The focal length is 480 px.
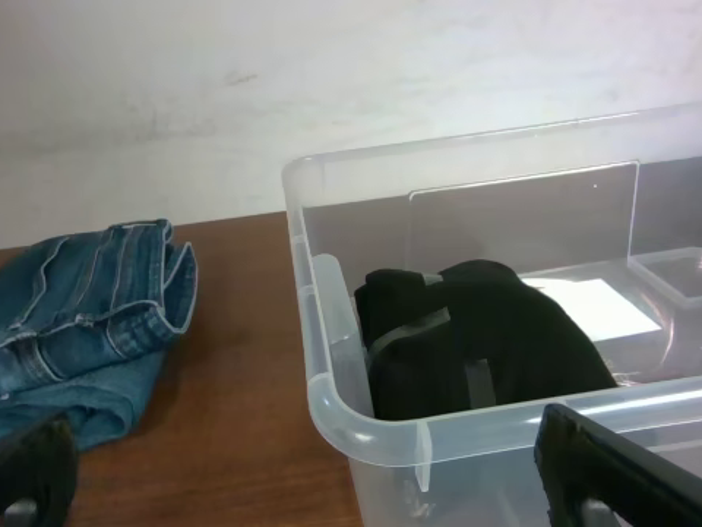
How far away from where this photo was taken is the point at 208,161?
22.57 inches

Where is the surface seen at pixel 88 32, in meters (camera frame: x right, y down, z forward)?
(-0.283, -0.249, 0.486)

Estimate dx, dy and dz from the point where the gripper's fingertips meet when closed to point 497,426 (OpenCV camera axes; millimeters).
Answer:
(54, 17, 56)

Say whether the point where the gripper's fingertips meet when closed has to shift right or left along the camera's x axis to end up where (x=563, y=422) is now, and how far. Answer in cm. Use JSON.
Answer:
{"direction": "right", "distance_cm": 4.8}

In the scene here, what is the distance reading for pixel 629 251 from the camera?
17.74 inches

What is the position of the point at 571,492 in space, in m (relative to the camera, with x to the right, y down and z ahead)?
(0.039, 0.041, 0.087)

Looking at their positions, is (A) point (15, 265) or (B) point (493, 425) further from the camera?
(A) point (15, 265)

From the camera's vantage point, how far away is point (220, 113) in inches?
21.56

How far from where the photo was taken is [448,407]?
0.799 feet

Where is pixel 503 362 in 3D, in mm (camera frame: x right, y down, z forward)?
(81, 53, 262)

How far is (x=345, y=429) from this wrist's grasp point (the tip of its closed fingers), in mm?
59

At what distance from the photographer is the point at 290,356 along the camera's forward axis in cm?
37.2

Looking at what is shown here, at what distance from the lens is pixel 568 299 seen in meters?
0.405

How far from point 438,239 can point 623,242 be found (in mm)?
174

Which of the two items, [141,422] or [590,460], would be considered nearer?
[590,460]

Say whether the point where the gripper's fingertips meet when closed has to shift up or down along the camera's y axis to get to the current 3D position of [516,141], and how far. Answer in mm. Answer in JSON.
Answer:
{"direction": "up", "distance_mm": 128}

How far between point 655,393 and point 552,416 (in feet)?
0.266

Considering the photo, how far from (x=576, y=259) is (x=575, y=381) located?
0.221 metres

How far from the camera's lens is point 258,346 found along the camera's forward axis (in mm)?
385

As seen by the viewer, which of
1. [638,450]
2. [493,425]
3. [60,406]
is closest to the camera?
[638,450]

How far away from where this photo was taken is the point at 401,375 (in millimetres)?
272

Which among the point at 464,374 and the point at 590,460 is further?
the point at 464,374

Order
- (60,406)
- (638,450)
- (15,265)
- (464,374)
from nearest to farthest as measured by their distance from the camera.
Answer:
(638,450), (464,374), (60,406), (15,265)

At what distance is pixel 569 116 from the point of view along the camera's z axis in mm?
618

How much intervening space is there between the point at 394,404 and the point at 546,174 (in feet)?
0.792

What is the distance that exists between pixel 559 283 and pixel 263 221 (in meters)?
0.348

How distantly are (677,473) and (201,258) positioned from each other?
506 millimetres
